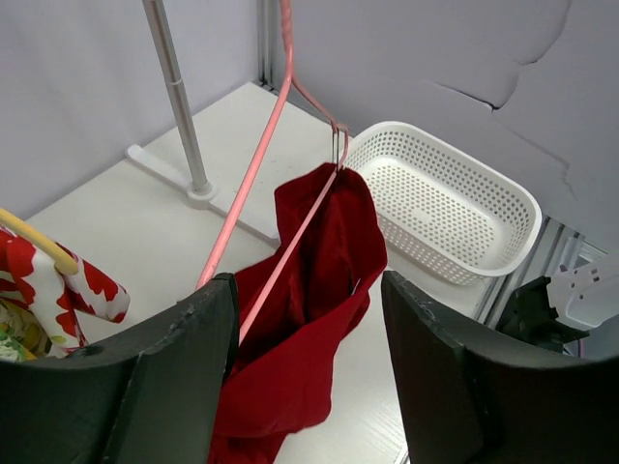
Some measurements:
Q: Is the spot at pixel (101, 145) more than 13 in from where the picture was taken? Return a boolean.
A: true
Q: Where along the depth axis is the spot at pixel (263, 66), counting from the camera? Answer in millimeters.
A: Looks like 955 mm.
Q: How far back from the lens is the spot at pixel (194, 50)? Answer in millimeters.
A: Approximately 758 mm.
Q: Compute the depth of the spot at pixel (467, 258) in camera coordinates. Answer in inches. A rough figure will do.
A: Roughly 27 in.
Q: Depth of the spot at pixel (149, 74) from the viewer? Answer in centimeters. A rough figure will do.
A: Maybe 70 cm.
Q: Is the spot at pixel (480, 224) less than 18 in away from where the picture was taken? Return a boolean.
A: false
